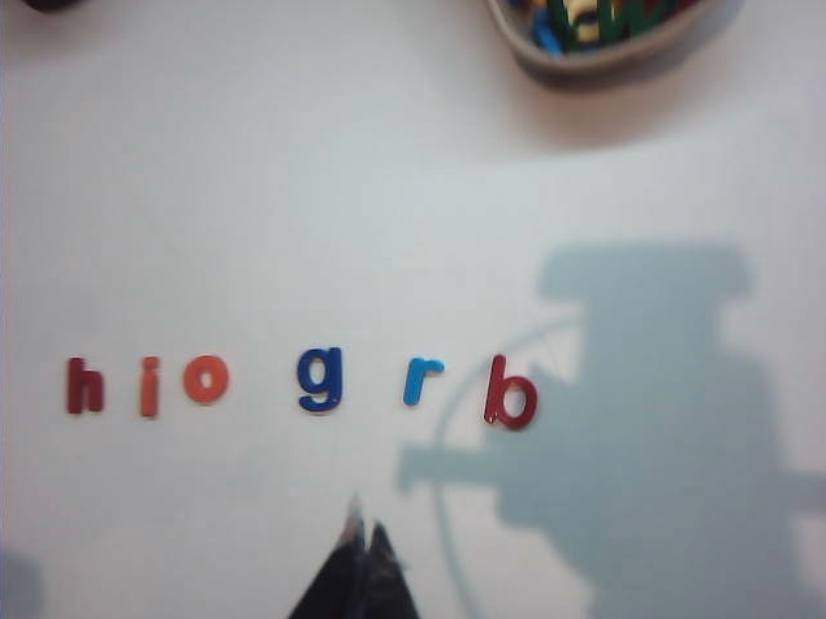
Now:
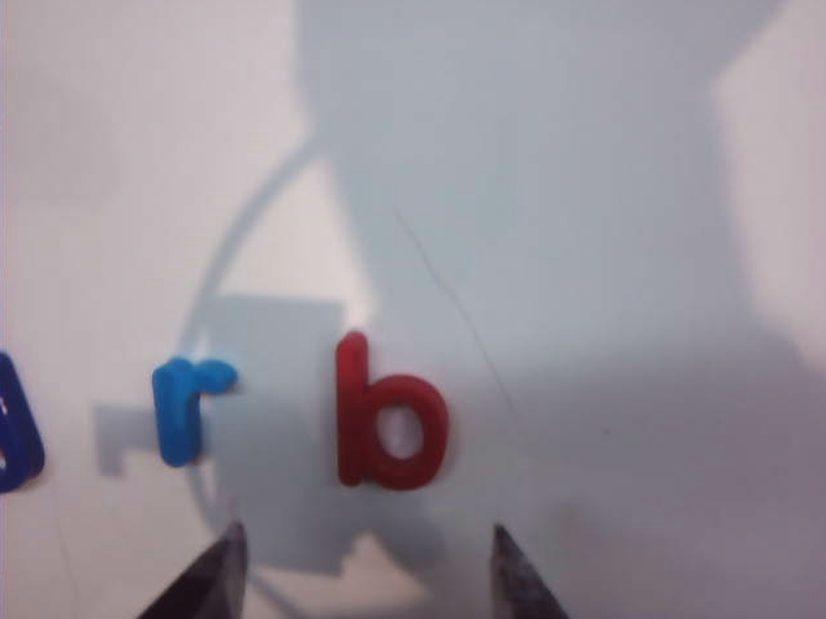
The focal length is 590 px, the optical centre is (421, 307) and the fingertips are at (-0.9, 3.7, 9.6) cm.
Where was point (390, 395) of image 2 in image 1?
[513, 383]
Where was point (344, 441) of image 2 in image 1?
[489, 401]
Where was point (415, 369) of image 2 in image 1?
[525, 375]
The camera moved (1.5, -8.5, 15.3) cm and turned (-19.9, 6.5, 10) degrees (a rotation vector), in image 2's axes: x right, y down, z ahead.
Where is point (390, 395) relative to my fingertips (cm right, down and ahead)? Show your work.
In image 1: (513, 383)
Lens distortion: small
Without the rotation = (513, 383) rotated by (19.9, -6.5, -10) degrees = (440, 165)
Shift in y = 165 − 395 = -230 px
Pixels from centre = 165 − 307 = -142 px
Depth = (focal length × move down − pixels from centre × move ahead) ÷ shift = (590 × (-8.5) − (-142) × 15.3) ÷ (-230) = (-5015 − (-2172.6)) ÷ (-230) = -2842.4 ÷ (-230) = 12.4 cm
Right of the camera = (x − centre x) × depth ÷ focal length = (390 − 421) × 12.4 ÷ 590 = -0.7 cm
Down from the camera = (y − centre y) × depth ÷ focal length = (395 − 307) × 12.4 ÷ 590 = 1.8 cm
Offset = (right, down, depth) − fingertips = (-0.7, 1.8, 12.4) − (-0.9, 3.7, 9.6) = (0.2, -1.9, 2.8) cm
Between the fingers? no
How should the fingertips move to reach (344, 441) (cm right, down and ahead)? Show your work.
In image 1: (489, 401)
Lens distortion: small
Without the rotation = (489, 401) rotated by (19.9, -6.5, -10) degrees = (419, 187)
Shift in y = 187 − 441 = -254 px
Pixels from centre = 187 − 307 = -120 px
Depth = (focal length × move down − pixels from centre × move ahead) ÷ shift = (590 × (-8.5) − (-120) × 15.3) ÷ (-254) = (-5015 − (-1836)) ÷ (-254) = -3179 ÷ (-254) = 12.5 cm
Right of the camera = (x − centre x) × depth ÷ focal length = (344 − 421) × 12.5 ÷ 590 = -1.6 cm
Down from the camera = (y − centre y) × depth ÷ focal length = (441 − 307) × 12.5 ÷ 590 = 2.8 cm
Offset = (right, down, depth) − fingertips = (-1.6, 2.8, 12.5) − (-0.9, 3.7, 9.6) = (-0.7, -0.9, 2.9) cm
Between the fingers? no
